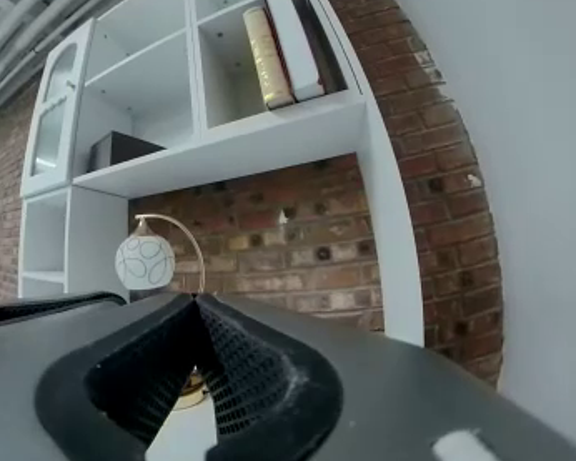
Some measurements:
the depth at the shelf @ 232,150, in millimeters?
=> Roughly 467 millimeters.
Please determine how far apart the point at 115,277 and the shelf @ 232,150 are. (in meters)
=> It's about 0.525 meters.
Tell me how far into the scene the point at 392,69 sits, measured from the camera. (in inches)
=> It's 26.0 inches away.
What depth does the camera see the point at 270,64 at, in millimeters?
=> That's 367 millimeters.
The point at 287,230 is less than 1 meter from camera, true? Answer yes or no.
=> yes
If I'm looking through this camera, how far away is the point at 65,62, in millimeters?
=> About 511 millimeters.
